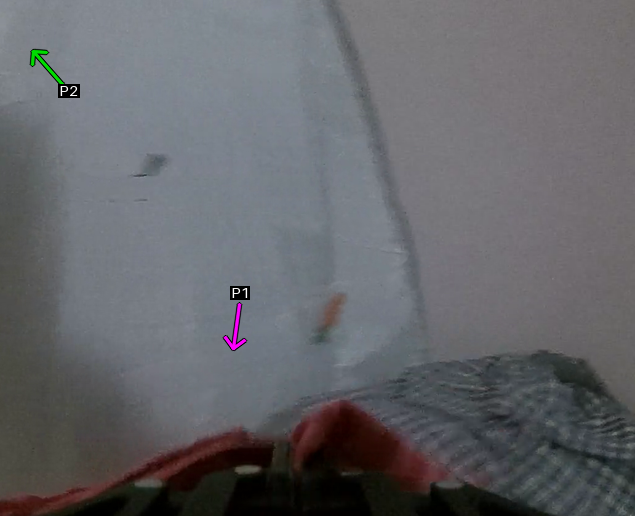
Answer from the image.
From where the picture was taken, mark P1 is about 498 millimetres away.
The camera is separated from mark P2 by 375 millimetres.
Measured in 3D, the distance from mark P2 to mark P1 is 401 millimetres.
